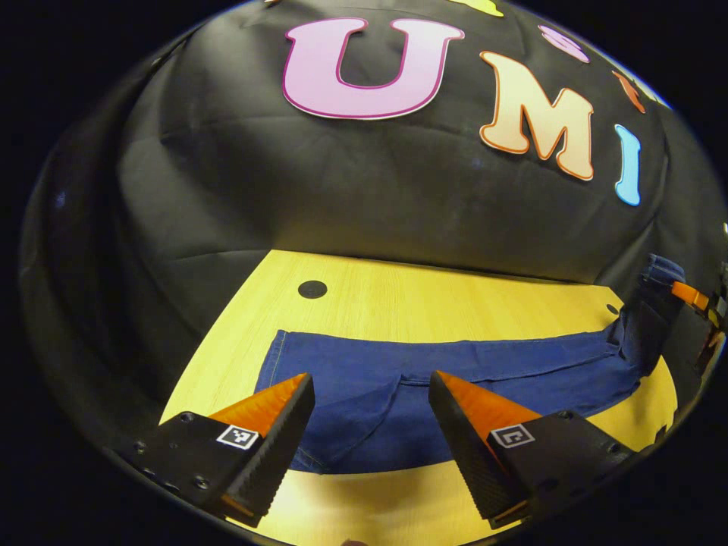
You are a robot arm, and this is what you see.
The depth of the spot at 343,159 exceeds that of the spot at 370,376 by 9.8 cm.
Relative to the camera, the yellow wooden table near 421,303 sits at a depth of 43.9 cm.
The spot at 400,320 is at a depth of 39.5 cm.
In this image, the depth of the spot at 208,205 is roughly 42.9 cm.
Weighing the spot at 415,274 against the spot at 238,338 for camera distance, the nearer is the spot at 238,338.
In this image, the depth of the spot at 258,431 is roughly 7.2 cm.
